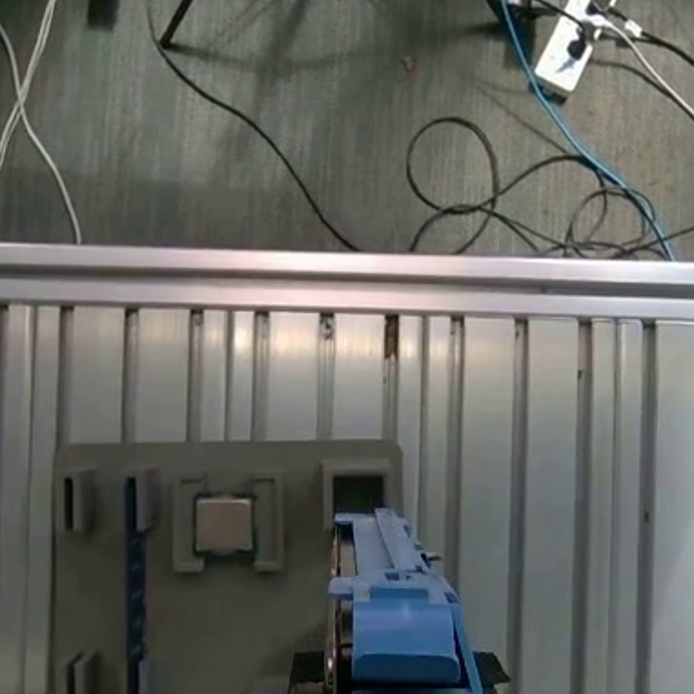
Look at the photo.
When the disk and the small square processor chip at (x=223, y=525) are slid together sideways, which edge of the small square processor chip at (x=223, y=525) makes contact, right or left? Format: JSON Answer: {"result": "right"}
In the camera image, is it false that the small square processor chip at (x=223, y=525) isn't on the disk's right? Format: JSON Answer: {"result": "no"}
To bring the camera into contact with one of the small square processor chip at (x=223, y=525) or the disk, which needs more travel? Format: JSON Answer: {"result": "the small square processor chip"}
